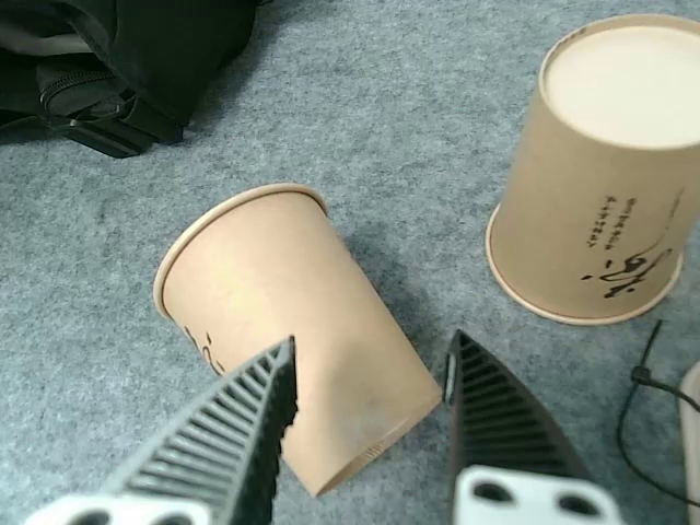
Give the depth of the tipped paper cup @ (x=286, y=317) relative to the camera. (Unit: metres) I'd estimate 0.155 metres.
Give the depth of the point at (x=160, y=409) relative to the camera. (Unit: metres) I'd estimate 0.218 metres.
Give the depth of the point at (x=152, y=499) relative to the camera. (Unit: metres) I'd estimate 0.076 metres.
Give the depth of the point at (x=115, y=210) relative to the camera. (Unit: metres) I'd estimate 0.285 metres.
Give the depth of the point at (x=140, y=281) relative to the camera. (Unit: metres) I'd estimate 0.256 metres.
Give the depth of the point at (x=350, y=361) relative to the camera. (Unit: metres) I'd estimate 0.152 metres.
